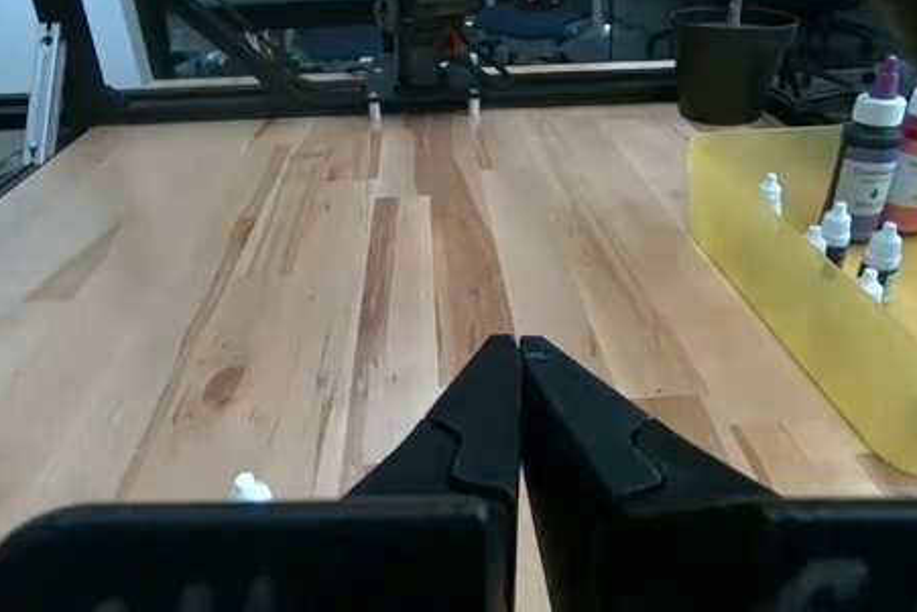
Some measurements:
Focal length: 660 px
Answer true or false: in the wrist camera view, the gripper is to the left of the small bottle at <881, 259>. True
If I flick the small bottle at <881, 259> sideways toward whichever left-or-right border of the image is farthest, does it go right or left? Left
